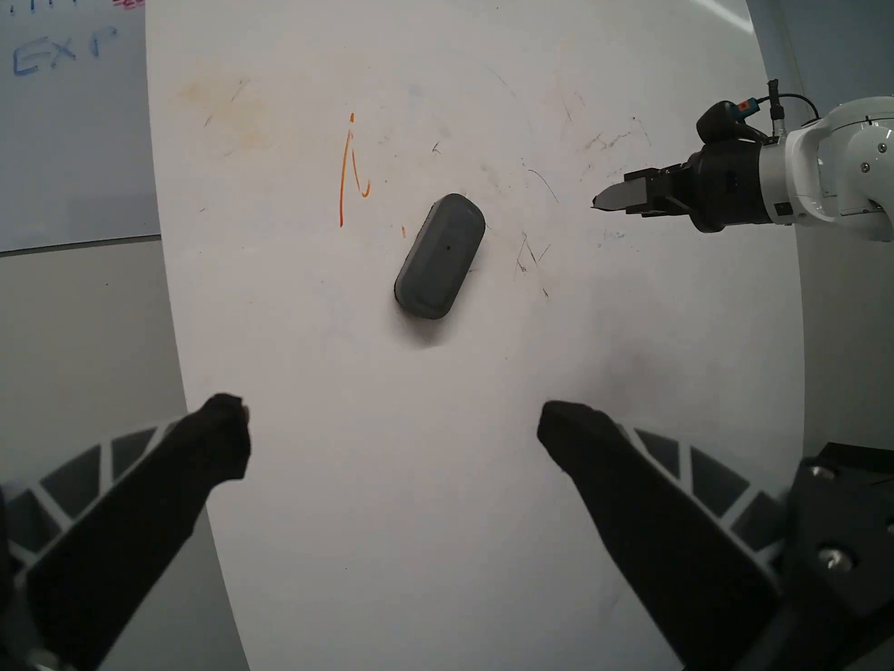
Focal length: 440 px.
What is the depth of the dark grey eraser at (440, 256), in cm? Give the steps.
Physical size ≈ 12.7 cm
Edges: (414, 314), (467, 199)
Size in pixels = √((467 - 414)² + (314 - 199)²) = 127 px
Distance from the camera = focal length · physical size / size in pixels = 440 · 12.7 / 127 = 44.0 cm
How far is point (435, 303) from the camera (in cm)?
41.3
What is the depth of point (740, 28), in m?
0.780
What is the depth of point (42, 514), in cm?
5.8
